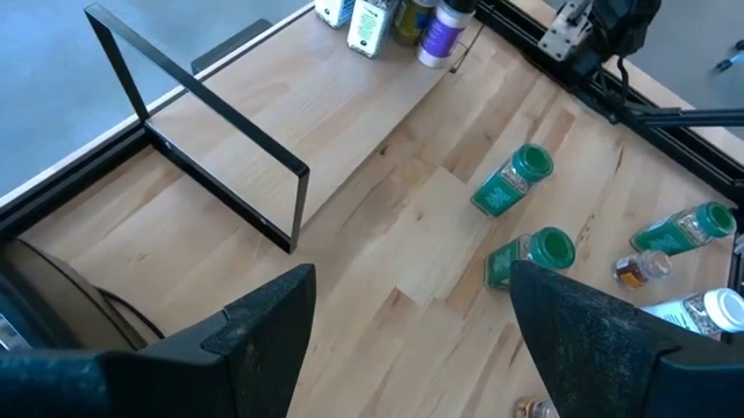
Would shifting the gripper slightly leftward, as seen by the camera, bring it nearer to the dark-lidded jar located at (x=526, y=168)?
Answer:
no
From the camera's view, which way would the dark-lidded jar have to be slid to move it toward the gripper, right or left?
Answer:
left
